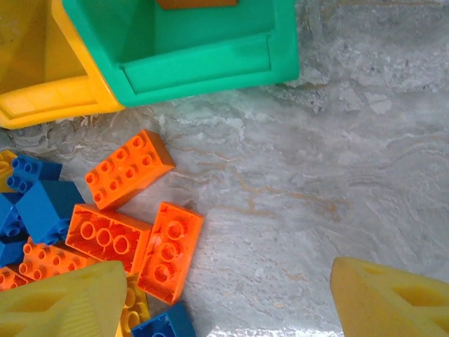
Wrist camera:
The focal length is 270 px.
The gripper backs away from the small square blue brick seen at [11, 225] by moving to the right.
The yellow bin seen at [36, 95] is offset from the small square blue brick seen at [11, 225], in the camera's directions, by 3.5 cm to the right, 10.1 cm up and 2.1 cm back.
